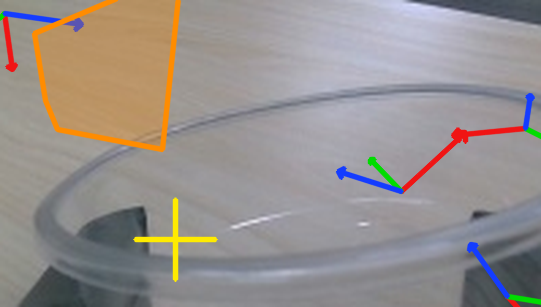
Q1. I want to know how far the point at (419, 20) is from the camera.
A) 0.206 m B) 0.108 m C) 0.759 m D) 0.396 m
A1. D

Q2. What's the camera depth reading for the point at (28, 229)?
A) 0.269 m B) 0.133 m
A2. A

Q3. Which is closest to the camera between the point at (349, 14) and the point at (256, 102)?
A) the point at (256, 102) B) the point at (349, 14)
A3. A

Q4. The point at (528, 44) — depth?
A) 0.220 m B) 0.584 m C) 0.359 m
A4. C

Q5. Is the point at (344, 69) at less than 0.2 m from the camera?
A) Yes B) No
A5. B

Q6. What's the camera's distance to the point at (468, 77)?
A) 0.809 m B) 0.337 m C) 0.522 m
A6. B

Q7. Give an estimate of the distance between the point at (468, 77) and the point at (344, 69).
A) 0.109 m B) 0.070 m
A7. B

